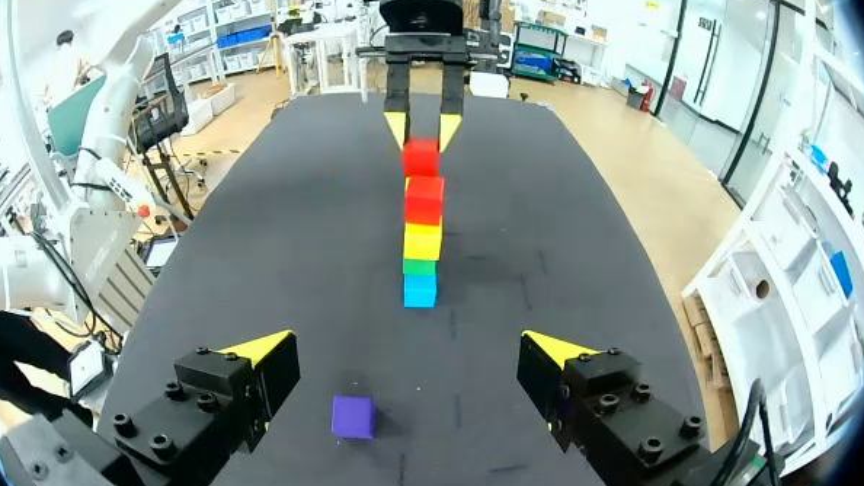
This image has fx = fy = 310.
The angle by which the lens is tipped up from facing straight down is 43°.
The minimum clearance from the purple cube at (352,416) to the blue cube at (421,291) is 10.8 cm.
